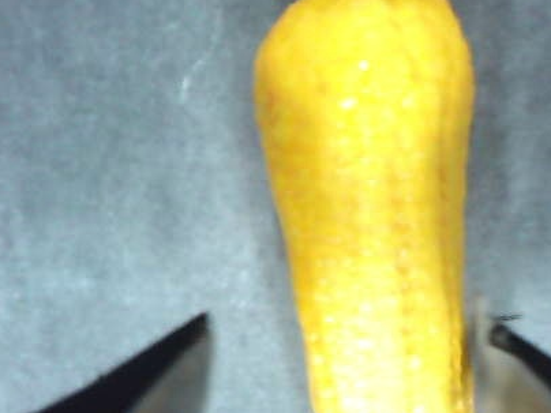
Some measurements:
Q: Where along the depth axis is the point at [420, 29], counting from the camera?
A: 10.5 cm.
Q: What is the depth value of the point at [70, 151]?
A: 16.8 cm.
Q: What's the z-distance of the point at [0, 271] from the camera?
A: 18.4 cm.
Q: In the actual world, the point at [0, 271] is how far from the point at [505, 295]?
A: 13.9 cm.
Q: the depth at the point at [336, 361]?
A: 12.2 cm.
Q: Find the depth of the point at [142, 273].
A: 17.3 cm.
